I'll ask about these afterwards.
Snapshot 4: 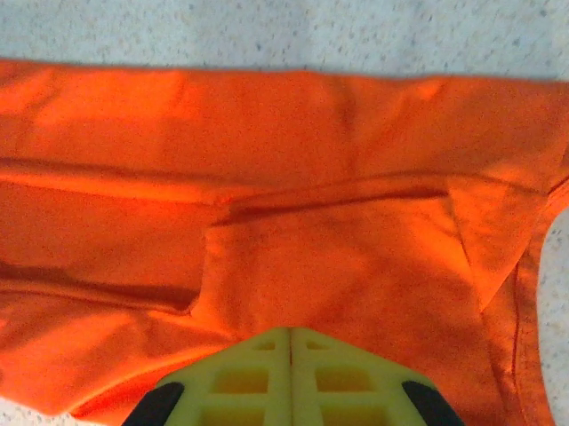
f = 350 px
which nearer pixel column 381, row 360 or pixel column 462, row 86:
pixel column 381, row 360
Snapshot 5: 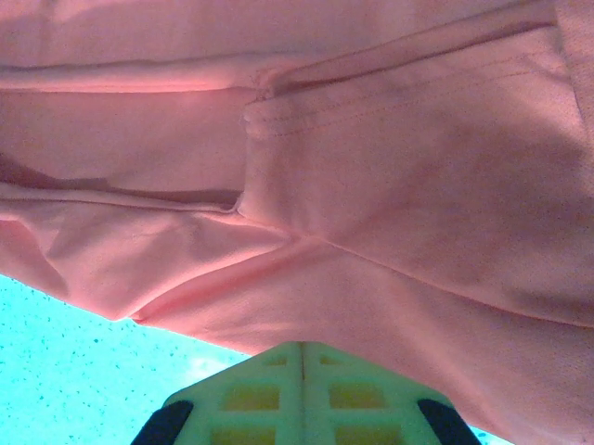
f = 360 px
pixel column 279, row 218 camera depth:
19.4 centimetres
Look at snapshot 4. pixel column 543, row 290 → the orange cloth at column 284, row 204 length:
15.7 centimetres
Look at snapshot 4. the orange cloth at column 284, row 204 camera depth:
22.4 centimetres
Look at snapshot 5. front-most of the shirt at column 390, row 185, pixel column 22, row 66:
the shirt at column 390, row 185
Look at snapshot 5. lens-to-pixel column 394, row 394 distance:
6.5 centimetres
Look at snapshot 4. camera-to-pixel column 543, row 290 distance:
19.4 centimetres
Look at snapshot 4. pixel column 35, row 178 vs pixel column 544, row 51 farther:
pixel column 35, row 178
